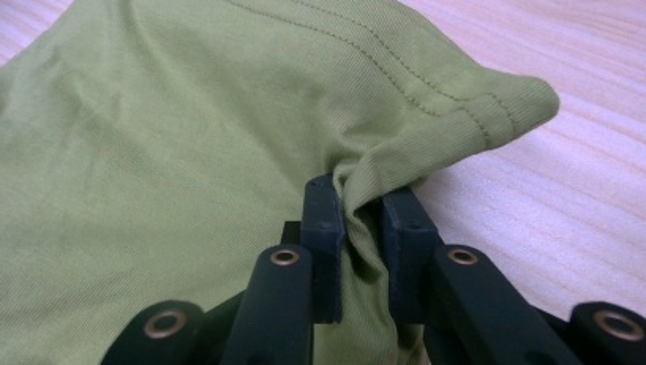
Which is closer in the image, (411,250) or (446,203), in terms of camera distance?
(411,250)

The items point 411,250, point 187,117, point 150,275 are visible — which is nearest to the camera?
point 411,250

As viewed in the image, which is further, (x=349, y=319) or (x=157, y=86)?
(x=157, y=86)

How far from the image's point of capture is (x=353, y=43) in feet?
0.340

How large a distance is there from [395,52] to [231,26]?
60 mm

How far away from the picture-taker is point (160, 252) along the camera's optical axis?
0.100 m

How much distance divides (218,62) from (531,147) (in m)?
0.117

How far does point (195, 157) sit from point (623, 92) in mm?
160

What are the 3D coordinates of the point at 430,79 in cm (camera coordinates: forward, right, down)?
(10.1, 3.2, -3.0)

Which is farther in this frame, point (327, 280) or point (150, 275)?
point (150, 275)

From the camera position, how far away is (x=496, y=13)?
147mm

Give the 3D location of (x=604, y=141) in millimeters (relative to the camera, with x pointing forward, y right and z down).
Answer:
(124, 103, -15)

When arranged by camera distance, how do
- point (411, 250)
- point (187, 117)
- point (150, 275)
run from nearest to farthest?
point (411, 250)
point (150, 275)
point (187, 117)

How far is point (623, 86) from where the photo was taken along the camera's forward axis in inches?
5.15

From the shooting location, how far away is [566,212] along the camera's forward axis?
118 mm

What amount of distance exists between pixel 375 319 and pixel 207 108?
8.7 centimetres

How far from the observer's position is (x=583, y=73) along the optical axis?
134 mm

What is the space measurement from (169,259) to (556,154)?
0.136 meters

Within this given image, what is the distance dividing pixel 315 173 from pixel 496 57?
0.311ft

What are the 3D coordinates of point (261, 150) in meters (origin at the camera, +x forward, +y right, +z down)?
(0.113, -0.020, -0.010)

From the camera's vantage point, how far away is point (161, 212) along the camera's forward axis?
0.106m

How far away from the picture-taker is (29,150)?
4.41 inches

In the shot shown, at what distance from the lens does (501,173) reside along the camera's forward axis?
12.4 cm
